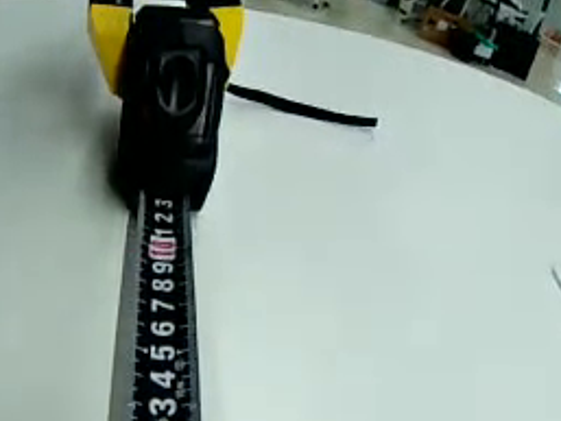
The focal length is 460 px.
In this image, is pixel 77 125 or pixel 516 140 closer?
pixel 77 125

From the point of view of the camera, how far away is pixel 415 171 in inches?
12.65

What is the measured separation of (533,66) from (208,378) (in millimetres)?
5543

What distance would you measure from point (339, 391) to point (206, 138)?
0.120 metres

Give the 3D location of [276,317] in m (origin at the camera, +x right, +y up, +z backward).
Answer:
(-0.001, -0.043, -0.185)

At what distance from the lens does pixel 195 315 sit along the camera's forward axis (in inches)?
6.49

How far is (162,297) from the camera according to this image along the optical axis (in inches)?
6.53

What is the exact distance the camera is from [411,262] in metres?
0.239

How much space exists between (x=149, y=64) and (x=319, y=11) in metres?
4.239

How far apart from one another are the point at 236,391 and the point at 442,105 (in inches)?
15.69

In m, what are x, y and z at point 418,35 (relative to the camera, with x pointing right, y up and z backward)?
(1.474, 1.774, -4.377)

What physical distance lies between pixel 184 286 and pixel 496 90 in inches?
23.83

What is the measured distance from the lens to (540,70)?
4.503m

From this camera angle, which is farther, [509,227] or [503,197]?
[503,197]

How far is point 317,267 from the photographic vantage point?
0.706ft

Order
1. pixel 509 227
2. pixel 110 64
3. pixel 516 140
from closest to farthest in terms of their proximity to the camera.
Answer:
pixel 110 64, pixel 509 227, pixel 516 140

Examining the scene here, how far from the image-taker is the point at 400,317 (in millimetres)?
205

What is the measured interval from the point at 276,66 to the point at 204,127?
0.777ft

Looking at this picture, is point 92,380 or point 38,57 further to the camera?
point 38,57

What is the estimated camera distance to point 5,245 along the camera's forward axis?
0.569 feet

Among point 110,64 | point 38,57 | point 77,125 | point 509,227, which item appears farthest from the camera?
point 38,57

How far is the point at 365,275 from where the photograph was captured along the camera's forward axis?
22.1 cm

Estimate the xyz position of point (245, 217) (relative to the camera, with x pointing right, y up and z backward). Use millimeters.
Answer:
(-17, -3, -230)
